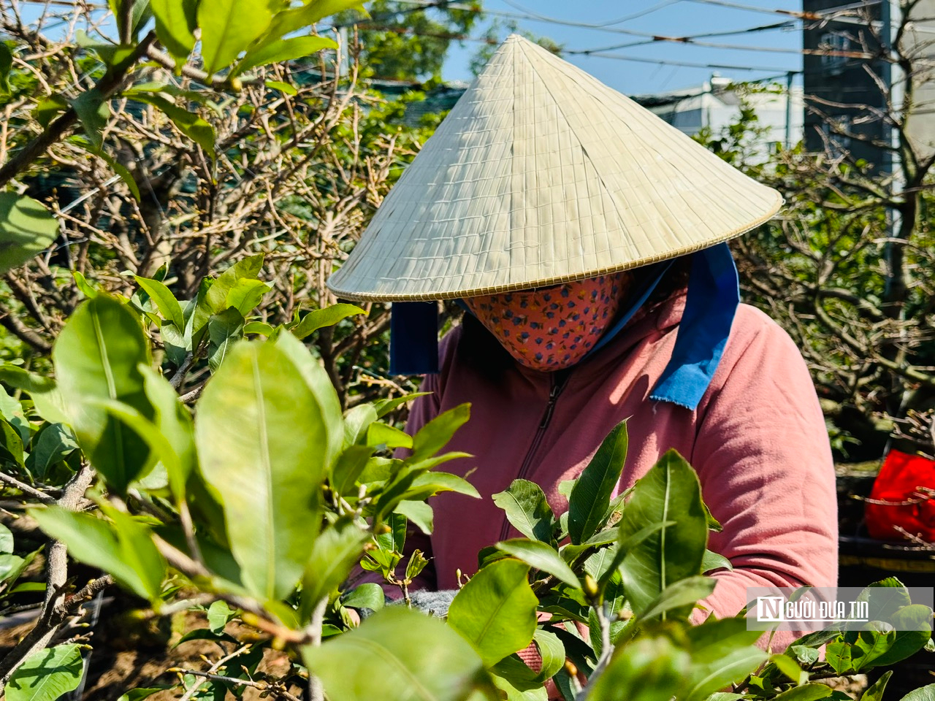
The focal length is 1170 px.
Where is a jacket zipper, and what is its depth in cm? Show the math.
Position in the image: (540, 432)
Edge pixels: (500, 538), (564, 370)
Apparent size = √((564 − 500)² + (538 − 370)²) = 180 px
True size ≈ 18.4 cm
Distance = focal length × true size / apparent size = 1170 × 18.4 / 180 = 119.6 cm
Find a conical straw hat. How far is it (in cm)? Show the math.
Position in the image: (545, 192)
Edge pixels: (328, 281), (770, 188)
Apparent size = √((770 − 328)² + (281 − 188)²) = 452 px
True size ≈ 41.1 cm
Distance = focal length × true size / apparent size = 1170 × 41.1 / 452 = 106.4 cm
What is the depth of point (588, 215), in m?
1.035
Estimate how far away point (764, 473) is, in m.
1.040
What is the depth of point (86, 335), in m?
0.625
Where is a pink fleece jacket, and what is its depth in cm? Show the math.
Position in the image: (717, 441)
Edge pixels: (410, 423), (830, 464)
Apparent size = √((830 − 410)² + (464 − 423)²) = 422 px
True size ≈ 39.9 cm
Distance = focal length × true size / apparent size = 1170 × 39.9 / 422 = 110.6 cm
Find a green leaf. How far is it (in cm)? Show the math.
Position in the image: (264, 461)
Edge pixels: (253, 343), (277, 597)
Apparent size = √((277 − 253)² + (597 − 343)²) = 255 px
True size ≈ 12.8 cm
Distance = focal length × true size / apparent size = 1170 × 12.8 / 255 = 58.7 cm
